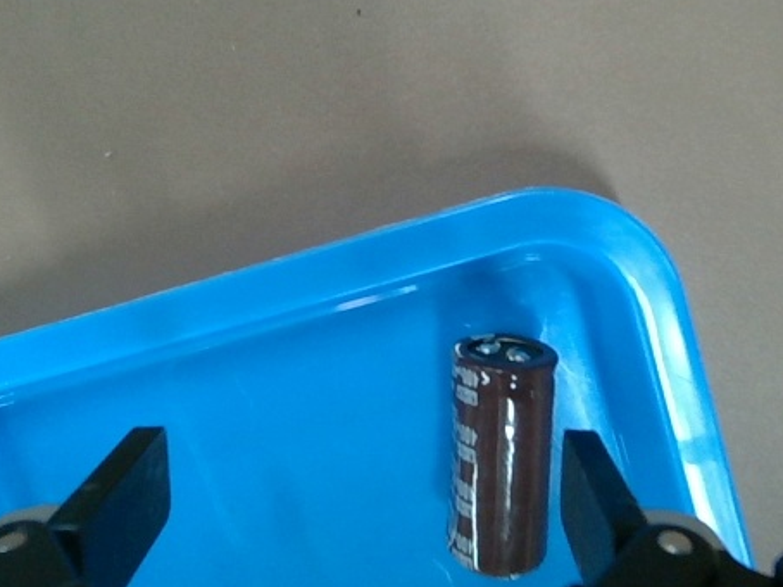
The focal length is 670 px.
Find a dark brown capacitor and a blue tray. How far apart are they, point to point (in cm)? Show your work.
Dark brown capacitor: pixel (502, 373), depth ≈ 17.8 cm
Blue tray: pixel (292, 373), depth ≈ 21.0 cm
Offset across the image ≈ 6.2 cm
Depth offset = 21.0 - 17.8 = 3.2 cm
Straight-line distance = sqrt(offset across the image^2 + depth offset^2) = sqrt(6.2^2 + 3.2^2) = 7.0 cm
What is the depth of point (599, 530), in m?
0.121
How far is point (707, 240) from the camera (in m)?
0.197
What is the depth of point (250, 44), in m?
0.201
